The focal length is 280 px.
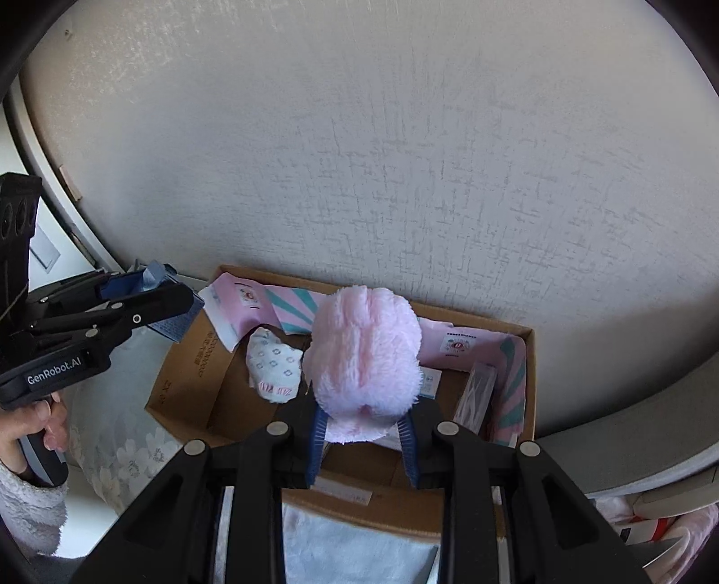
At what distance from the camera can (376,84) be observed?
11.3 centimetres

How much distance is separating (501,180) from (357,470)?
0.828 ft

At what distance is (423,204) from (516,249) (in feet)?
0.240

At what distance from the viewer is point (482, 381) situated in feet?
0.707

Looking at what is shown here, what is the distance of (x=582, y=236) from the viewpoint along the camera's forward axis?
0.447ft

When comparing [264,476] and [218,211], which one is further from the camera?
[218,211]

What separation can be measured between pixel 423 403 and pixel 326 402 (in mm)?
34

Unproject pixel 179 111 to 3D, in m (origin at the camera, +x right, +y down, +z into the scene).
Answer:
(-0.138, -0.152, 0.141)

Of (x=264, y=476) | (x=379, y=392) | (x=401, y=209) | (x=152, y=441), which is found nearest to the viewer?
(x=264, y=476)

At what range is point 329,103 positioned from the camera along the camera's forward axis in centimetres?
12.9

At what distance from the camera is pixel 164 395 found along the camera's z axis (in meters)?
0.206

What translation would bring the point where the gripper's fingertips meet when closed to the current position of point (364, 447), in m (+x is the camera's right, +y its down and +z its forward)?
(0.007, 0.093, 0.098)

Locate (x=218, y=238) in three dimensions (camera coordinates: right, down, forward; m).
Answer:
(-0.144, -0.069, 0.257)

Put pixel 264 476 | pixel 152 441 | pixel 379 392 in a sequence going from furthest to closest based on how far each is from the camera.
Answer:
pixel 152 441
pixel 379 392
pixel 264 476

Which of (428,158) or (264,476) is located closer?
(264,476)

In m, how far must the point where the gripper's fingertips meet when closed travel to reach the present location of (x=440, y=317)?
0.103

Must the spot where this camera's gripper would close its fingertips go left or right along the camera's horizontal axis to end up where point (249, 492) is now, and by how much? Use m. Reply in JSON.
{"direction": "left", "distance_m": 0.025}

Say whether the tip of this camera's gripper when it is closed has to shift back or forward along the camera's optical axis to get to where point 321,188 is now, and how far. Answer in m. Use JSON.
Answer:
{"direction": "forward", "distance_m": 0.050}

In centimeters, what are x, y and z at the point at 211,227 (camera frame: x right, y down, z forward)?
(-14.6, -7.8, 24.4)

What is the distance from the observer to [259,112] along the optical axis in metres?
0.140

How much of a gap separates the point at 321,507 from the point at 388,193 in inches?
7.89

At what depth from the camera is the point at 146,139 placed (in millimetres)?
165

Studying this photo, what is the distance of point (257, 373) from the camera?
256 mm

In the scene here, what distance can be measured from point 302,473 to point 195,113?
0.759ft

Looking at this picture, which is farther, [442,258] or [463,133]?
[442,258]

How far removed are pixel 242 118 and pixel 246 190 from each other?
0.065 meters

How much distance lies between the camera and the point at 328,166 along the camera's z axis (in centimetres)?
16.5
